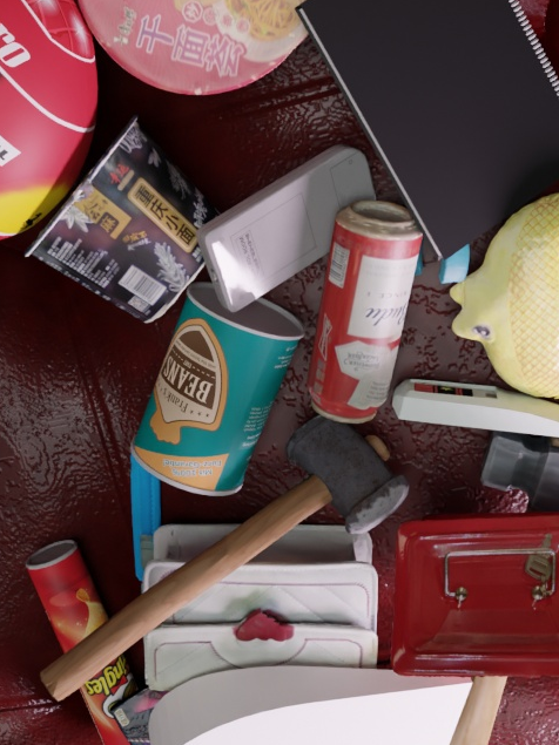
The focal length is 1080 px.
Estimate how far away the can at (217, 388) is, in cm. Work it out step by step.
Opposite edges: (257, 299), (188, 492)
Actual size across the line of sight ≈ 16.6 cm
Size in pixels = √((257 − 188)² + (492 − 299)²) = 205 px
Depth = focal length × actual size / size in pixels = 1080 × 16.6 / 205 = 87.5 cm
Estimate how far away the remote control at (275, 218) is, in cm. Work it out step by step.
Opposite edges: (209, 274), (370, 173)
Actual size across the line of sight ≈ 14.5 cm
Size in pixels = √((370 − 209)² + (274 − 173)²) = 190 px
Depth = focal length × actual size / size in pixels = 1080 × 14.5 / 190 = 82.4 cm
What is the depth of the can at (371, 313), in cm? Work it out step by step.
Opposite edges: (385, 202), (340, 421)
Actual size across the line of sight ≈ 17.6 cm
Size in pixels = √((385 − 340)² + (421 − 202)²) = 224 px
Depth = focal length × actual size / size in pixels = 1080 × 17.6 / 224 = 84.9 cm
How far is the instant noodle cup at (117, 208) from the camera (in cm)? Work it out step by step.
Opposite edges: (137, 118), (28, 256)
Actual size across the line of sight ≈ 13.7 cm
Size in pixels = √((137 − 28)² + (256 − 118)²) = 176 px
Depth = focal length × actual size / size in pixels = 1080 × 13.7 / 176 = 84.1 cm
